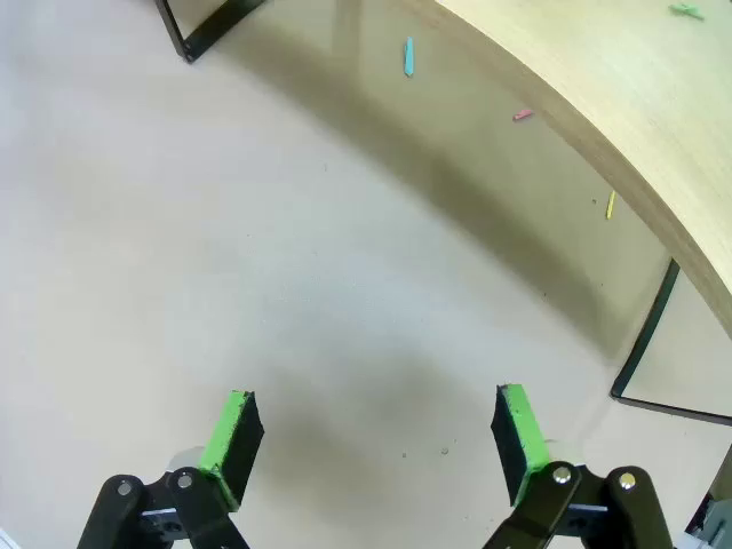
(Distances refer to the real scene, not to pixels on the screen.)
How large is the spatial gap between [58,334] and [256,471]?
158 mm

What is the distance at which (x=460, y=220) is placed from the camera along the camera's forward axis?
25.7 cm

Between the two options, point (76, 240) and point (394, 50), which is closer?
point (76, 240)

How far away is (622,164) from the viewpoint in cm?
10.0

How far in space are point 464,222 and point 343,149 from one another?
0.295ft

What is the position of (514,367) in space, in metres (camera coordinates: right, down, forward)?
(0.095, 0.055, 0.251)

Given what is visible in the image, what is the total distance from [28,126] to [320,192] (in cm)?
24.5

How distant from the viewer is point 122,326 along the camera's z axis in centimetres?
22.5

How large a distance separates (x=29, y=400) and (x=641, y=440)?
1.492 ft

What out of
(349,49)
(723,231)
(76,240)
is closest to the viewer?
(723,231)

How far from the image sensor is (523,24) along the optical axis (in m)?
0.096

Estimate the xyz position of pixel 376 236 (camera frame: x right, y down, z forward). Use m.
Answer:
(0.006, -0.028, 0.249)

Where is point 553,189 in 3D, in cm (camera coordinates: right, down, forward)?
(13.2, -6.6, 26.8)

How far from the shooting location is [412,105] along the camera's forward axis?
10.29 inches

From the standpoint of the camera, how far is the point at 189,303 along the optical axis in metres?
0.232

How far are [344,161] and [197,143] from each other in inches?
3.82

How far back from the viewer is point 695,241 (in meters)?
0.098

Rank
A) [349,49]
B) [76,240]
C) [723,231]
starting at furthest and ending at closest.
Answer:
[349,49] → [76,240] → [723,231]

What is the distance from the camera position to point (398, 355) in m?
0.244

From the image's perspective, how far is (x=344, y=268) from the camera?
0.245 metres

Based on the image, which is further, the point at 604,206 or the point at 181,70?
the point at 604,206

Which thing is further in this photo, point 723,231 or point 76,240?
point 76,240

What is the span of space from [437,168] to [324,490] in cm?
21.4
